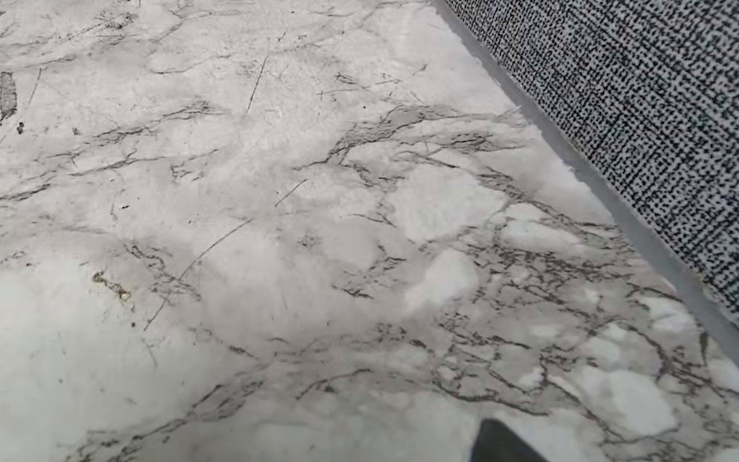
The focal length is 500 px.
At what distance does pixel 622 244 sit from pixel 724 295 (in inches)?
3.40

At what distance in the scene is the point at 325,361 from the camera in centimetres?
19.5

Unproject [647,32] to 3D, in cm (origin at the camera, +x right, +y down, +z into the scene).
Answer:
(14.7, -10.7, 32.0)

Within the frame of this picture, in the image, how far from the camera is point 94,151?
0.735 feet

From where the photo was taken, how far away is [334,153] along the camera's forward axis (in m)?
0.26

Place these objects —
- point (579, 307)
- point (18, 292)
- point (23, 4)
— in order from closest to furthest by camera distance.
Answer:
point (18, 292) < point (579, 307) < point (23, 4)

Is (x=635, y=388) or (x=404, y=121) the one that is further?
(x=404, y=121)

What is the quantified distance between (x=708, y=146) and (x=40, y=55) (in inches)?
14.64

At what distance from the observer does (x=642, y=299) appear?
246 mm

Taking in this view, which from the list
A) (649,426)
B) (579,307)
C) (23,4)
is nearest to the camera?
(649,426)

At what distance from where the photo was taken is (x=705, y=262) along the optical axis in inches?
12.65

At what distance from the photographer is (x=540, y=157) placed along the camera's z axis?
28.7 centimetres

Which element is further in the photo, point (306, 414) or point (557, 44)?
point (557, 44)

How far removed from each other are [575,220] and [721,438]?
8.7cm

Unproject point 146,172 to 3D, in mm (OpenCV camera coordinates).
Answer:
(-110, -26, 224)

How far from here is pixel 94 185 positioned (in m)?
0.21

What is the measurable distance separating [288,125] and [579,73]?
0.20m

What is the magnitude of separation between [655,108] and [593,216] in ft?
0.32

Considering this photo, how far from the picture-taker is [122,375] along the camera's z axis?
0.17 m

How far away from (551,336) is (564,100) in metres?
0.20

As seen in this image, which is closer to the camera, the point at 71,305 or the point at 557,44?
the point at 71,305

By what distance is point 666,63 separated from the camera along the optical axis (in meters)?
0.32

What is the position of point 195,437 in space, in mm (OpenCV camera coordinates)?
(-60, 65, 166)
